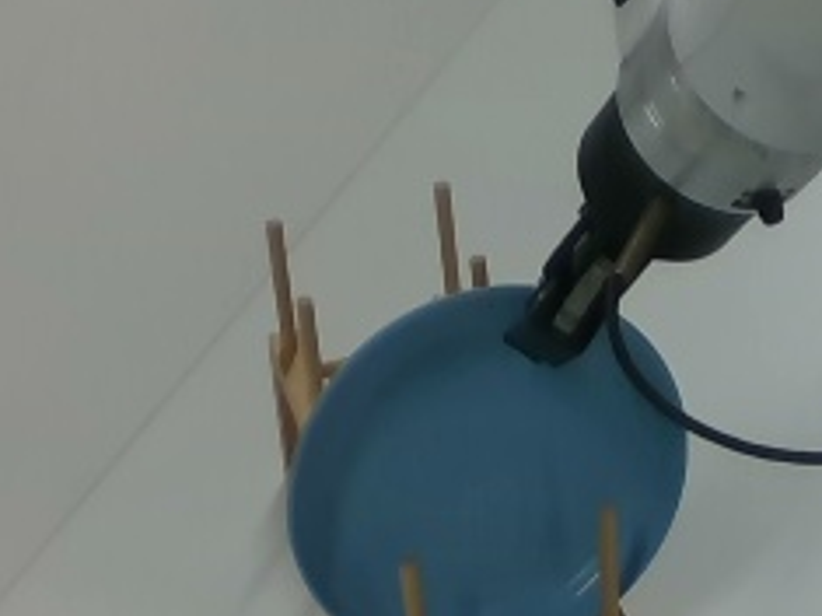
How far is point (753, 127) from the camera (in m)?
0.755
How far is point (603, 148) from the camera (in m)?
0.832
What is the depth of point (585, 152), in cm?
84.5
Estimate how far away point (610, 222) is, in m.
0.844
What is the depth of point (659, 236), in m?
0.836
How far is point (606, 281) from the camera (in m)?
0.865
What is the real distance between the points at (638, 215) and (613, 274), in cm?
3.8
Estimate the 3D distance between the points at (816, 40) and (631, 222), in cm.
14.6
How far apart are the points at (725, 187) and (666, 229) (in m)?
0.047
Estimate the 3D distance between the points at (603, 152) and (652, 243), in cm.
4.1
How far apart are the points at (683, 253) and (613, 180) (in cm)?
4.4
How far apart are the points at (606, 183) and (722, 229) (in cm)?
4.9
